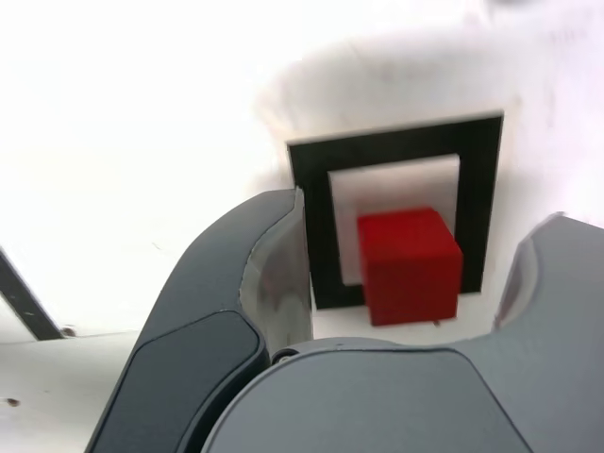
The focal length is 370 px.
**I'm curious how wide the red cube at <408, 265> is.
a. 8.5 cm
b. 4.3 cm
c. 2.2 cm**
b

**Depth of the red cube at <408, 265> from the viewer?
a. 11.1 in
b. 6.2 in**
b

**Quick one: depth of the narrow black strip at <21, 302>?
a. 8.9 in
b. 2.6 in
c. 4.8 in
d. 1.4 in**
a

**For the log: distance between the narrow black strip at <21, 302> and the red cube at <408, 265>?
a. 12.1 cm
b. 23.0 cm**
b

